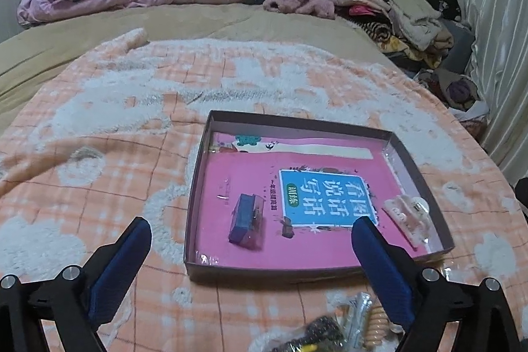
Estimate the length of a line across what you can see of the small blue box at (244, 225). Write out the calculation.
Actual size ≈ 5.2 cm
Endpoints: (241, 245), (251, 194)
Apparent size = √((251 − 241)² + (245 − 194)²) = 52 px
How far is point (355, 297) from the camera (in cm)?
20.9
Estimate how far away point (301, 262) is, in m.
0.237
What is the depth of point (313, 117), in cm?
44.7
